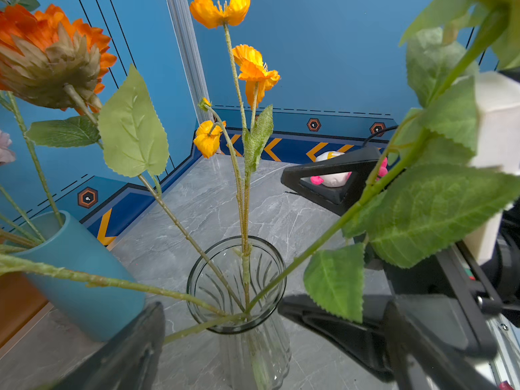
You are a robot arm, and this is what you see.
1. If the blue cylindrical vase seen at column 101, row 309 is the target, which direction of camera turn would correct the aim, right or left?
Left.
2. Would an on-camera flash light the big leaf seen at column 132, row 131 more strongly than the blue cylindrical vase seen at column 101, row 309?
Yes.
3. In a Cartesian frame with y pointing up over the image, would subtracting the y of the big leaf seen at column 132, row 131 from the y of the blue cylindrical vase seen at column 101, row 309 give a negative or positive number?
Negative.
